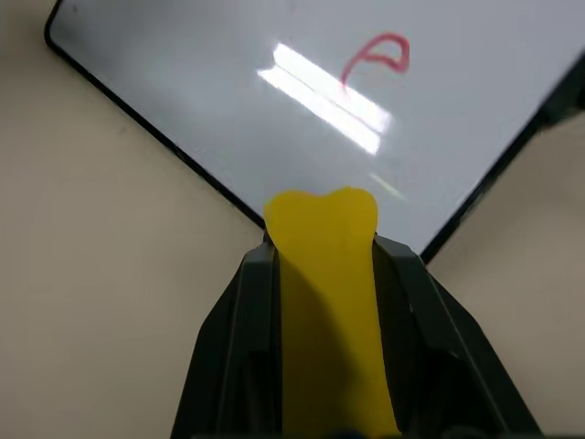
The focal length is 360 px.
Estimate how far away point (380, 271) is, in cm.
8.6
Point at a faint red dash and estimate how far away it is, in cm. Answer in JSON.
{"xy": [400, 64], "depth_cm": 15.3}
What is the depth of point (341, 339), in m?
0.083
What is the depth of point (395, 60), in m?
0.153
